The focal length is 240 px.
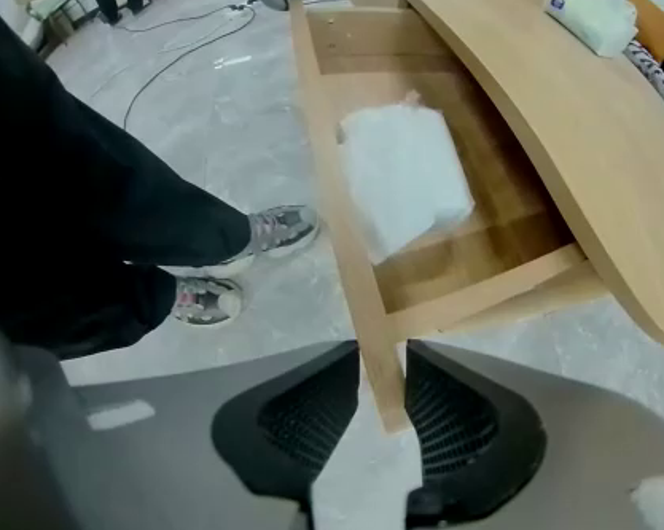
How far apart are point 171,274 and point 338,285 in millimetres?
353

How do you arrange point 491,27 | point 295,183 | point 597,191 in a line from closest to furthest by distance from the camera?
point 597,191 < point 491,27 < point 295,183

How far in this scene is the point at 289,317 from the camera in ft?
1.738

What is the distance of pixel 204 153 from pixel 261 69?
0.396m

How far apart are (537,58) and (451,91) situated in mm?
117

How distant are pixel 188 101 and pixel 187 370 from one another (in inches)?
33.19

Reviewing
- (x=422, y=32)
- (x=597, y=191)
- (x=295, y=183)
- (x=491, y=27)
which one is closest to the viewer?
(x=597, y=191)

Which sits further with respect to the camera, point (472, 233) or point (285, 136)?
point (285, 136)

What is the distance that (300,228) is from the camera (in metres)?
0.517

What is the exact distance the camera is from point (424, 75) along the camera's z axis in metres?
0.231

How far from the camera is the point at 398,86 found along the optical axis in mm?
229

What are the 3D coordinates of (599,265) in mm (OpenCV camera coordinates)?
(154, 8, 89)

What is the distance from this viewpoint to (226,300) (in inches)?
19.81

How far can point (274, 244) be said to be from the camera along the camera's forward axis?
1.667 feet

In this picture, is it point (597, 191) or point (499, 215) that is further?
point (499, 215)

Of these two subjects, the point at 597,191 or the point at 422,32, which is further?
the point at 422,32

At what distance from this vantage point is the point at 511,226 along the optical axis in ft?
0.614

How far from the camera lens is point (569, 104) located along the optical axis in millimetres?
105

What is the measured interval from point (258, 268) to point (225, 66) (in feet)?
2.686

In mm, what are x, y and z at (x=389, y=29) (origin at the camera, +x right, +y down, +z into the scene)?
(56, -285, 202)

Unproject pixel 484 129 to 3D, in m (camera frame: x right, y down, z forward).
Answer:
(0.172, -0.154, 0.210)

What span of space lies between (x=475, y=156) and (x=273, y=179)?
509 mm

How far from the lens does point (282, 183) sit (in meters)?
0.591
